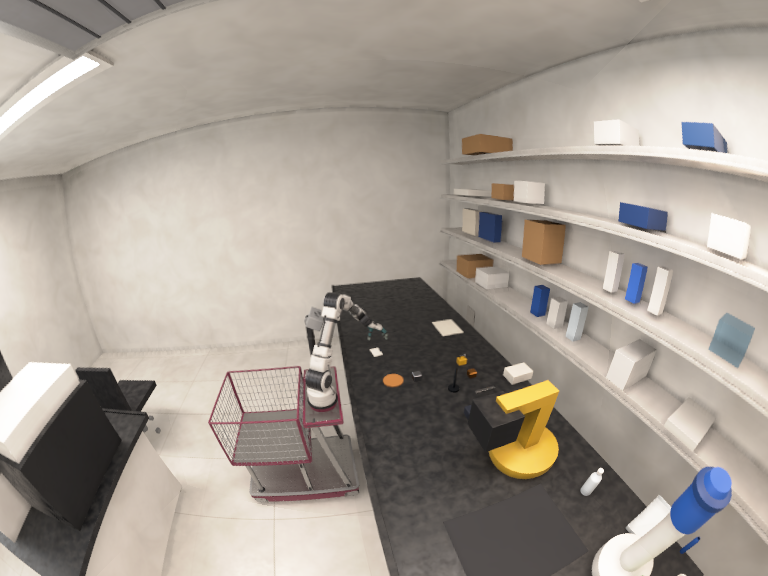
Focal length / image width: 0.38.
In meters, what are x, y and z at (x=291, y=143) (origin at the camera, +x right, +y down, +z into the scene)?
(-1.090, -1.703, 3.022)

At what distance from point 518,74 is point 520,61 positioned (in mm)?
287

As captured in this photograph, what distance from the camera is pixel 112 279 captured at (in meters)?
2.931

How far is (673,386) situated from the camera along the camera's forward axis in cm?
95.4

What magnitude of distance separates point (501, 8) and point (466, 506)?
2.296m

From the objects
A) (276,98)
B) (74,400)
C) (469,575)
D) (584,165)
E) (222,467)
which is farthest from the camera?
(276,98)

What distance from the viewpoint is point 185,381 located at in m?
2.869

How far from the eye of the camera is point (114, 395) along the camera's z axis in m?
1.506

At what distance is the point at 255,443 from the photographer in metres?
1.594

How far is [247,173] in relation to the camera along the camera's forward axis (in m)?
3.021

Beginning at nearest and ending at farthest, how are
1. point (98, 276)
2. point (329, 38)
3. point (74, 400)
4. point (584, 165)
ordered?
point (74, 400)
point (329, 38)
point (584, 165)
point (98, 276)

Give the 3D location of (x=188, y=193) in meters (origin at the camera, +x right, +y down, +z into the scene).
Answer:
(-2.421, -1.170, 2.907)

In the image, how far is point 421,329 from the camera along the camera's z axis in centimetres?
233.0

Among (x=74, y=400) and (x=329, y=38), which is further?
(x=329, y=38)

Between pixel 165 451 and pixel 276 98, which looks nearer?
pixel 165 451

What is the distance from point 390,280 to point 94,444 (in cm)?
326.5

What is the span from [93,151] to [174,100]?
1826 mm

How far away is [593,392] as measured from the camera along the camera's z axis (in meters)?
1.587

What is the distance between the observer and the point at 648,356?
1.067m

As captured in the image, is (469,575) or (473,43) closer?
(469,575)

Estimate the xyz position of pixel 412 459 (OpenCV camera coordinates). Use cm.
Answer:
(12.9, 77.7, 115.7)

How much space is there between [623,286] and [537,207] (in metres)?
0.769

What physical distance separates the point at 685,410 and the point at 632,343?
51.0 cm
